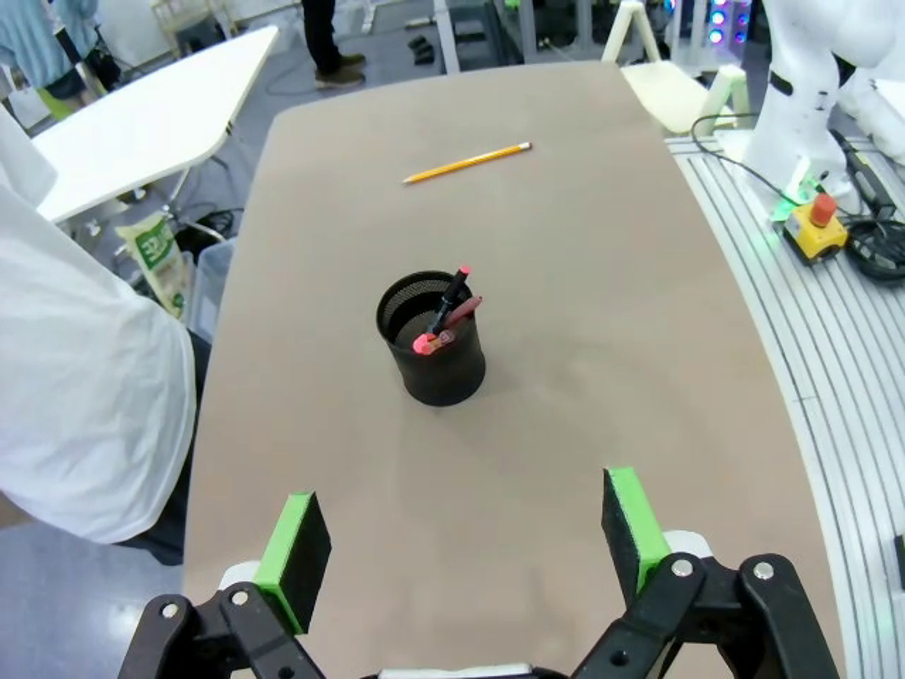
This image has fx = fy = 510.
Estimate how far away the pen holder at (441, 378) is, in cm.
46.5
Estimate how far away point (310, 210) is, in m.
0.654
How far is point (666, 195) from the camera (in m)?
0.584
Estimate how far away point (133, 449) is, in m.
0.549
